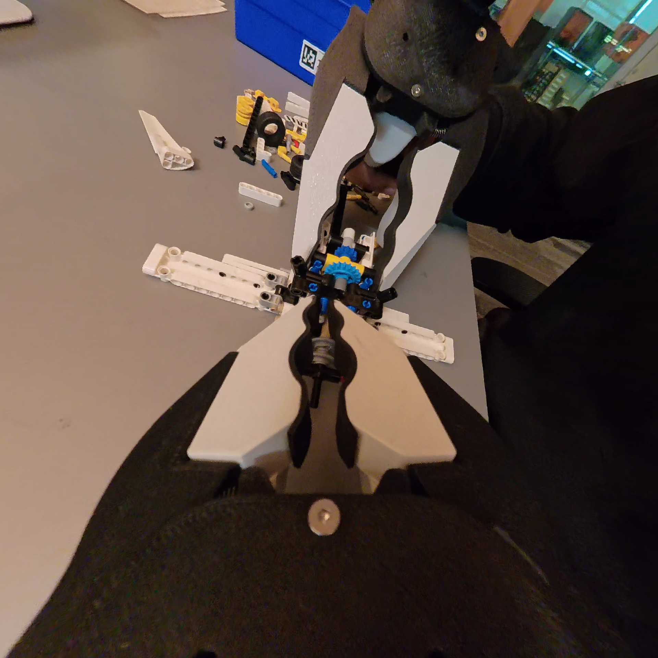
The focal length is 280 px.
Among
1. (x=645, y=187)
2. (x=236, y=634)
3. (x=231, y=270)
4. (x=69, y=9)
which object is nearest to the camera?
(x=236, y=634)

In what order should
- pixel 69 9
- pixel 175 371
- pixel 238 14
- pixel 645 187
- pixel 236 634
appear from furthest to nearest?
1. pixel 238 14
2. pixel 69 9
3. pixel 645 187
4. pixel 175 371
5. pixel 236 634

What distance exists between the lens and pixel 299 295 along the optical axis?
0.519 feet

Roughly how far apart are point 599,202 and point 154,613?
402 mm

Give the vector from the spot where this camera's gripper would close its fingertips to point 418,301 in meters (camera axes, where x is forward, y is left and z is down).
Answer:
(0.109, -0.085, -0.012)

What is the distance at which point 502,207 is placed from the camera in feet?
1.03

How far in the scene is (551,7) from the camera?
3.82m

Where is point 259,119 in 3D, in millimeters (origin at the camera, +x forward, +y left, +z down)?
(292, 73, -222)

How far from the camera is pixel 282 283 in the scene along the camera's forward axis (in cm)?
18.5

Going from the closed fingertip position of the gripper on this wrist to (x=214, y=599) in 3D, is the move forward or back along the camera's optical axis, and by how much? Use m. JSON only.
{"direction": "back", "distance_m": 0.112}

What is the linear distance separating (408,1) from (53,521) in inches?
10.99

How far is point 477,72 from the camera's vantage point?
14.5 centimetres

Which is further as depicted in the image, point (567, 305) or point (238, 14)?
point (238, 14)

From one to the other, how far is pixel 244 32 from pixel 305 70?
109mm

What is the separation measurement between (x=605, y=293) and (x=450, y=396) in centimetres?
24.7

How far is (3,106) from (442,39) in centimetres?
31.5

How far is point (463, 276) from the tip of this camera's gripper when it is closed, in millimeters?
224

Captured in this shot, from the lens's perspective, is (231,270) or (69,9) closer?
(231,270)

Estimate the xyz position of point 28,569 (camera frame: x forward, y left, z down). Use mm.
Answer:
(102, 111, 89)

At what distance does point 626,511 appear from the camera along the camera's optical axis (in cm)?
16.8

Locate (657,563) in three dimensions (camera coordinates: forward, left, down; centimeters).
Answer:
(15.1, -17.9, 12.8)

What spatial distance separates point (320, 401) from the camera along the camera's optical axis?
176mm

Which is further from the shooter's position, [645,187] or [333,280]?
[645,187]

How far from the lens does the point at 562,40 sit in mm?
3836

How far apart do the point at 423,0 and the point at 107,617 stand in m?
0.23

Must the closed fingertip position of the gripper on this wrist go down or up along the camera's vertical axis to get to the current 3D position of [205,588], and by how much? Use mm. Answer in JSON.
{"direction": "down", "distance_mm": 54}

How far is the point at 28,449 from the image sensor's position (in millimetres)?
119
